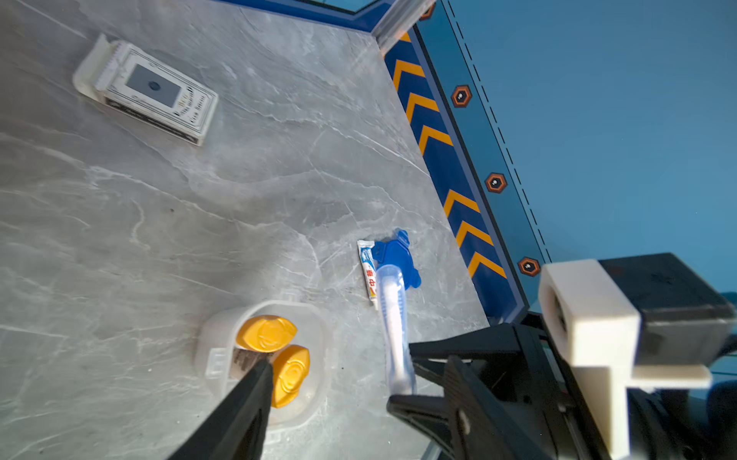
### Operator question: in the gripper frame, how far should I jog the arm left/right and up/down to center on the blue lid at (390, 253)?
Right by 2.0 inches, down by 6.0 inches

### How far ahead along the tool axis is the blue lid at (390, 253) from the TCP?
~12.5 inches

